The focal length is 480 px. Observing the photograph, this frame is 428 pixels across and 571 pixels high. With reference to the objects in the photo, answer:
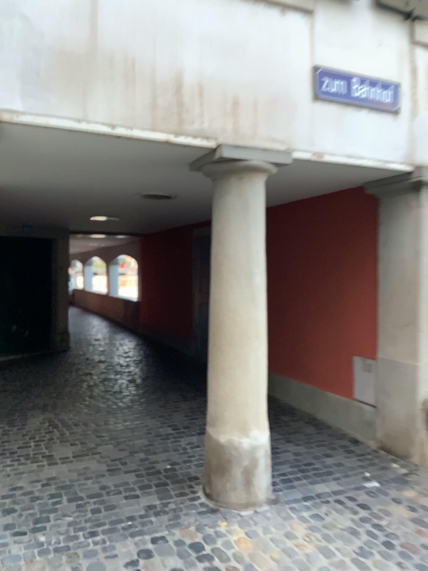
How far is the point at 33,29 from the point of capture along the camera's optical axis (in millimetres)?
2400

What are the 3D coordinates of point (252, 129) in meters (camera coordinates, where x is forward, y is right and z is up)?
(2.93, 0.24, 0.91)

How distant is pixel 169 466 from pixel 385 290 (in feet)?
7.23

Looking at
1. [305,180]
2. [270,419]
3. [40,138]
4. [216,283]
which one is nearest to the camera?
[40,138]

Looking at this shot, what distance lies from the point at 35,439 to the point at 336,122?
3.39 meters

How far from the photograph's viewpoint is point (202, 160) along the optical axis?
295 centimetres

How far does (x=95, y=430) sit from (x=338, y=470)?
2.06 m

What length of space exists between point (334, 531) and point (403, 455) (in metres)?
1.27

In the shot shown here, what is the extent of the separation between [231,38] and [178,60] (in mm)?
396

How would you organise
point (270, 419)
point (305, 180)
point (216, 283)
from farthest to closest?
1. point (270, 419)
2. point (305, 180)
3. point (216, 283)

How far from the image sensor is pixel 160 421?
4.48m

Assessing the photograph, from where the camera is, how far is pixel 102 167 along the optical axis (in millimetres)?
3320

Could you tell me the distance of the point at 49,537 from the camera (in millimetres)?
2623

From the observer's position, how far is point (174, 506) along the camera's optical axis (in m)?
2.96

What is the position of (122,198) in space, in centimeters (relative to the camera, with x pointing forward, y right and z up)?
(467, -88, 78)

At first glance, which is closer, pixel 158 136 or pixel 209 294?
pixel 158 136

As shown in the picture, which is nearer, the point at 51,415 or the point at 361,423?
the point at 361,423

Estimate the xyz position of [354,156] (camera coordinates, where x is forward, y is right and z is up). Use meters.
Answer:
(3.27, 0.96, 0.84)

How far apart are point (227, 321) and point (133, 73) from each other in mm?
1521

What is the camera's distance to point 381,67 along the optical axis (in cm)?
335

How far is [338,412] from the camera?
447 cm

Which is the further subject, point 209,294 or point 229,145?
point 209,294

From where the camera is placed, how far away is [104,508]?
2918 millimetres
